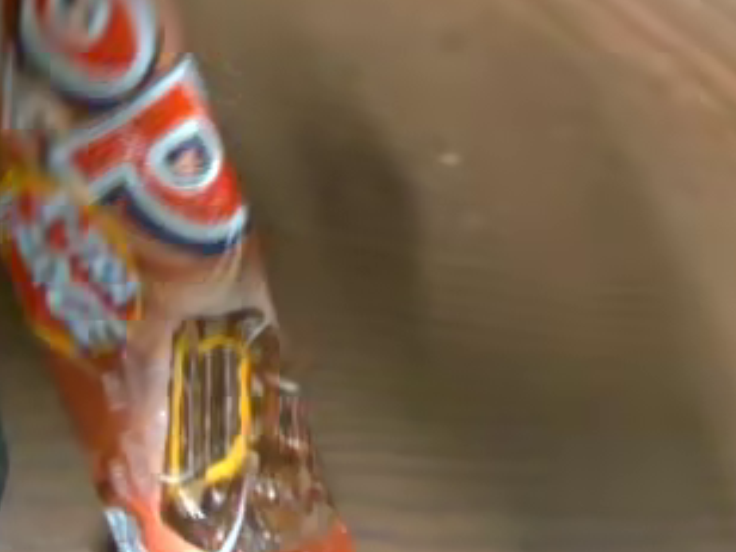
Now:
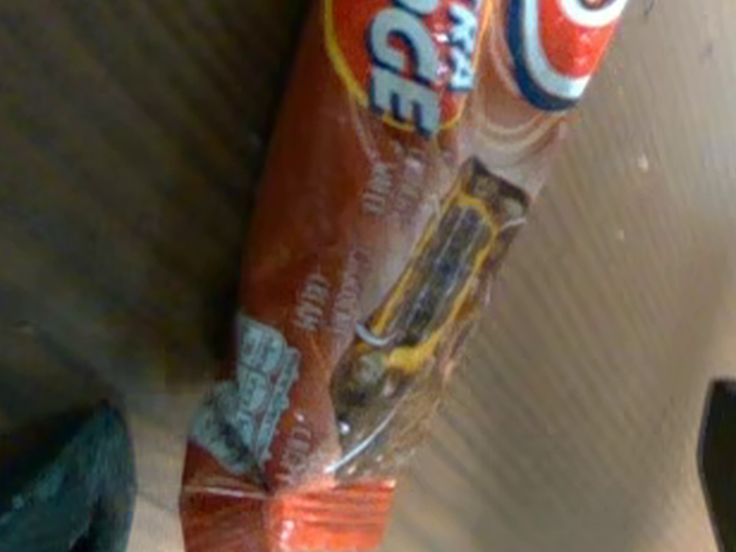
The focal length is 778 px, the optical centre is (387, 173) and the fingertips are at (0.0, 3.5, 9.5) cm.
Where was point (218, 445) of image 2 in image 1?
out of view
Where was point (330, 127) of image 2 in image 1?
[73, 374]
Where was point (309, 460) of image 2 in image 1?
out of view
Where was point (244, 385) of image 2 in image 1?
out of view
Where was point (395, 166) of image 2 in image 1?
[117, 370]
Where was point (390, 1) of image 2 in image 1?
[46, 287]
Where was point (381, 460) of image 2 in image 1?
[270, 535]
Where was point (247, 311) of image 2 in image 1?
[98, 508]
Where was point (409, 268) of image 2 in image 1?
[175, 419]
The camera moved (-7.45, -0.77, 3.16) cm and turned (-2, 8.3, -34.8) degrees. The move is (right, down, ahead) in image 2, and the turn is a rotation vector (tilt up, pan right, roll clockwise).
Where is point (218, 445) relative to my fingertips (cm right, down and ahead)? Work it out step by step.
Match in image 1: out of view, so can't triangulate
Estimated depth ≈ 9.8 cm
Right of the camera = (x − centre x) × depth ÷ focal length = (218 − 387) × 9.8 ÷ 778 = -2.1 cm
Down from the camera = (y − centre y) × depth ÷ focal length = (445 − 173) × 9.8 ÷ 778 = 3.4 cm
From the fingertips = (right, down, depth) − fingertips = (-2.1, 3.4, 9.8) − (0.0, 3.5, 9.5) = (-2.1, -0.1, 0.3) cm
Between the fingers? maybe
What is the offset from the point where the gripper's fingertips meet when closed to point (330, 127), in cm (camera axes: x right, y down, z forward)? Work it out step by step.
Match in image 1: (73, 374)
Lens distortion: small
With the camera's turn undone = (73, 374) rotated by (2, -8.3, 34.8) degrees = (-116, 96)
Shift in x = -116 − 330 = -446 px
Pixels from centre = -116 − 387 = -503 px
Depth = (focal length × move right − pixels from centre × move ahead) ÷ shift = (778 × (-7.45) − (-503) × 3.16) ÷ (-446) = (-5796.1 − (-1589.48)) ÷ (-446) = -4206.62 ÷ (-446) = 9.4 cm
Right of the camera = (x − centre x) × depth ÷ focal length = (330 − 387) × 9.4 ÷ 778 = -0.7 cm
Down from the camera = (y − centre y) × depth ÷ focal length = (127 − 173) × 9.4 ÷ 778 = -0.6 cm
From the fingertips = (right, down, depth) − fingertips = (-0.7, -0.6, 9.4) − (0.0, 3.5, 9.5) = (-0.7, -4.1, -0.1) cm
Between the fingers? no
